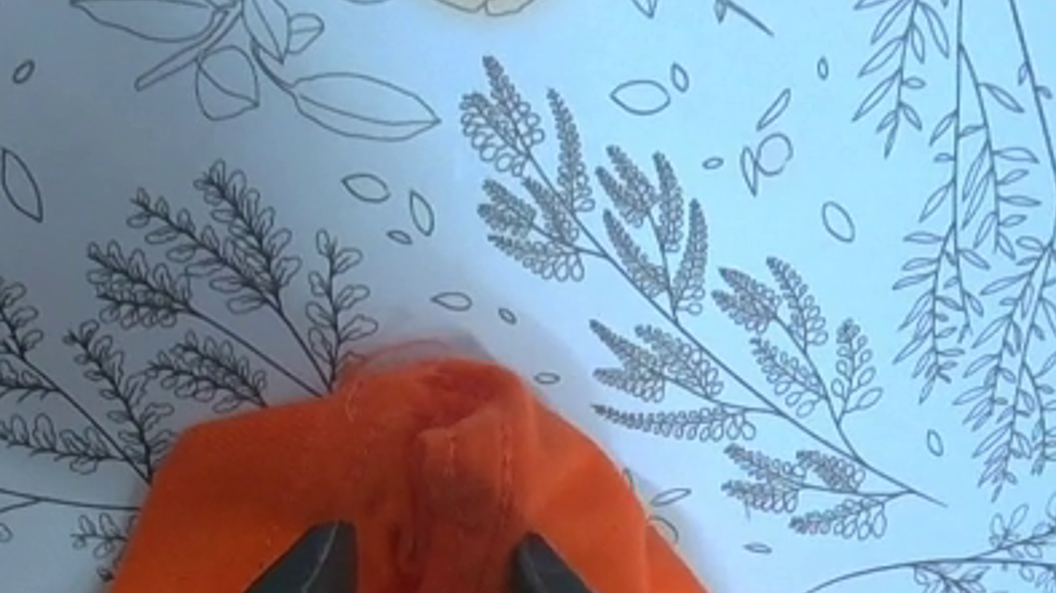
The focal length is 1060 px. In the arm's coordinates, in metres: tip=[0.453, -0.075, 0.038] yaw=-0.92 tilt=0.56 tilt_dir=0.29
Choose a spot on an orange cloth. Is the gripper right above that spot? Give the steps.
Orange cloth: pixel (440, 457)
Going straight down, the gripper lands at: (425, 555)
Error right in the image ≈ 0.003 m
Error up in the image ≈ 0.014 m
Image right, in the arm's axes = (cos(yaw), sin(yaw)) = (cos(-0.92), sin(-0.92)) = (0.606, -0.796)
Image up, in the arm's axes = (-sin(yaw), cos(yaw)) = (0.796, 0.606)
Move = error right * image right + error up * image up = 0.003 * (0.606, -0.796) + 0.014 * (0.796, 0.606) = (0.013, 0.006) m
New position = tip + move = (0.453, -0.075) + (0.013, 0.006) = (0.466, -0.069) m
Length of the move = sqrt(0.013^2 + 0.006^2) = 0.014 m
Lined up (within 0.02 m)? 0.014 < 0.02, so yes
